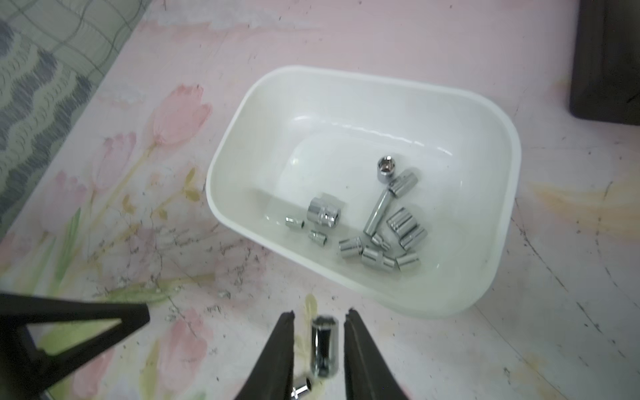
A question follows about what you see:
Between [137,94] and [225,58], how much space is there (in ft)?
0.60

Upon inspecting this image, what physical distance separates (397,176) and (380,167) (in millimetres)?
20

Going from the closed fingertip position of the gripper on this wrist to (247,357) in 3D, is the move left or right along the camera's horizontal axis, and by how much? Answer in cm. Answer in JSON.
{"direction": "left", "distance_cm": 7.1}

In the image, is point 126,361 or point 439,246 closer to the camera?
point 439,246

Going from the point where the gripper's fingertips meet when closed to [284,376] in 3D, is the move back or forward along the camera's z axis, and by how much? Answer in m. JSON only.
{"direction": "back", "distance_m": 0.029}

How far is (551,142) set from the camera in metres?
0.21

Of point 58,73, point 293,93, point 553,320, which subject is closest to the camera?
point 553,320

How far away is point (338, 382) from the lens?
200 mm

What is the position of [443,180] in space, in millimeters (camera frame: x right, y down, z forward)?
(125, -15, 221)

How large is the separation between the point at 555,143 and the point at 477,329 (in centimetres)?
17.4

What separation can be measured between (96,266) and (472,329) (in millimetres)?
457

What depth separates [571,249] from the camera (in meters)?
0.18

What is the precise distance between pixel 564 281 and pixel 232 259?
30.9 centimetres

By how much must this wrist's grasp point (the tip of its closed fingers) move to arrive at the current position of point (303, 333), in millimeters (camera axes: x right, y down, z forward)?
(-14, 74, 124)

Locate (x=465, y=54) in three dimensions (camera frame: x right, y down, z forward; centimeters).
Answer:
(17.1, -15.2, 25.8)

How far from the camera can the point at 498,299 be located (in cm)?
18.8

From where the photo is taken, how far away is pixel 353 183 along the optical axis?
248mm

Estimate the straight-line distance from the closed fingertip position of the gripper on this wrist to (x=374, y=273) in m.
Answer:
0.14

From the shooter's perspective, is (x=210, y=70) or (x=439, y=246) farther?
(x=210, y=70)

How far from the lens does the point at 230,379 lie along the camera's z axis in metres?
0.22

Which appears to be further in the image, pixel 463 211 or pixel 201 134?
pixel 201 134

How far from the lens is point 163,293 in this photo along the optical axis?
273 mm

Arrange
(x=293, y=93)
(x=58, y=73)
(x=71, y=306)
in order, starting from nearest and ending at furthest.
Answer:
1. (x=71, y=306)
2. (x=293, y=93)
3. (x=58, y=73)

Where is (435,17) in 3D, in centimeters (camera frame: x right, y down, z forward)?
(15.2, -21.4, 28.5)

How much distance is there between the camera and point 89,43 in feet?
1.49

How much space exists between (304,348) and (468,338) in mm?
143

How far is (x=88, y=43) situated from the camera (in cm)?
45.3
